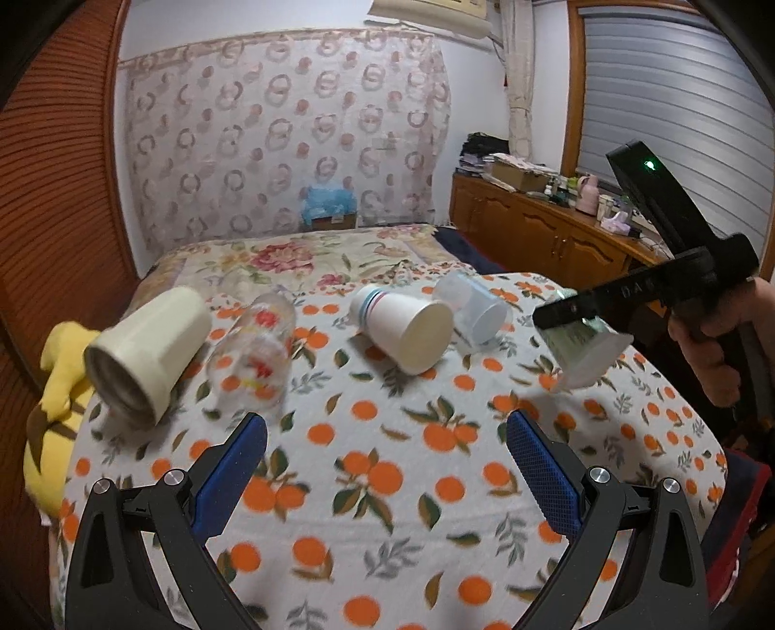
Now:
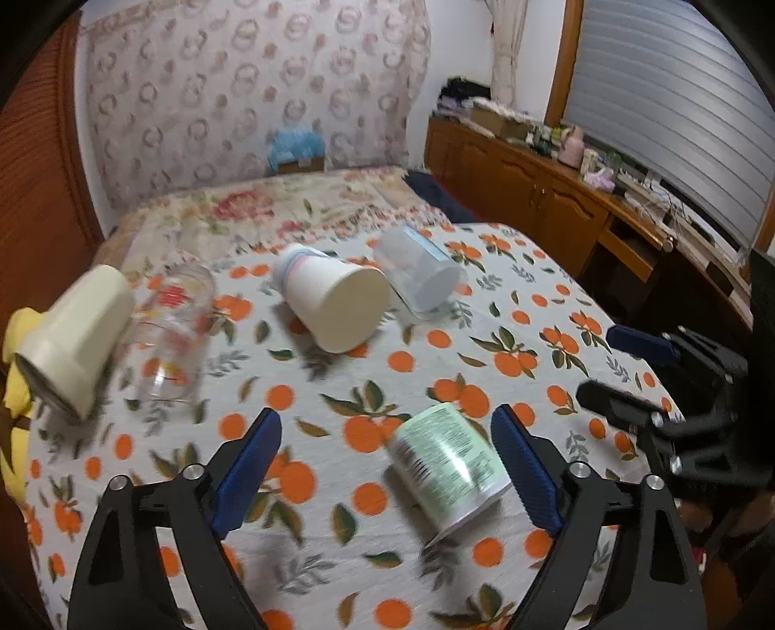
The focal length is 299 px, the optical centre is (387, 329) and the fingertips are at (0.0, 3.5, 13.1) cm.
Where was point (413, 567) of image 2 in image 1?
[490, 546]
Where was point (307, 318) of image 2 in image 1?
[389, 344]
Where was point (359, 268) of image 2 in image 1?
[434, 304]
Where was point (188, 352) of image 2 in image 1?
[276, 370]
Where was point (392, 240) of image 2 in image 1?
[449, 286]
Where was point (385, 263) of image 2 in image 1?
[444, 305]
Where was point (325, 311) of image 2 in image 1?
[409, 337]
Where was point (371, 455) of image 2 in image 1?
[447, 455]
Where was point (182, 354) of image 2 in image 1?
[269, 371]
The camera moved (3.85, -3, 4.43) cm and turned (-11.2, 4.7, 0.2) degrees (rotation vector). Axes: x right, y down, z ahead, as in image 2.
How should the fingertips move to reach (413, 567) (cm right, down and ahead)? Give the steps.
Same point in image 1: (490, 546)
Lens distortion: too large to triangulate
Depth by eye ≈ 13.1 cm
Right of the camera ≈ 1.5 cm
Down from the camera ≈ 13.7 cm
From the fingertips = (right, down, depth) − fingertips = (1.5, 13.7, 13.1) − (0.0, 3.5, 13.1) = (1.5, 10.2, 0.0) cm
Is that point where the fingertips would close? no
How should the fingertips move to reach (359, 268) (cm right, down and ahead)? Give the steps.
Same point in image 1: (434, 304)
Lens distortion: small
Corrected for the turn = (434, 304) rotated by (11.2, -4.7, -0.2) degrees = (410, 244)
Parallax in x = 410 − 359 = 51 px
Pixels from centre = 410 − 387 = 23 px
Depth = (focal length × move right − pixels from centre × move ahead) / parallax = (299 × 3.85 − 23 × 4.43) / 51 = (1151.15 − 101.89) / 51 = 1049.26 / 51 = 20.6 cm
Right of the camera = (x − centre x) × depth / focal length = (359 − 387) × 20.6 / 299 = -1.9 cm
Down from the camera = (y − centre y) × depth / focal length = (268 − 329) × 20.6 / 299 = -4.2 cm
From the fingertips = (right, down, depth) − fingertips = (-1.9, -4.2, 20.6) − (0.0, 3.5, 13.1) = (-1.9, -7.7, 7.5) cm
Is that point where the fingertips would close? no
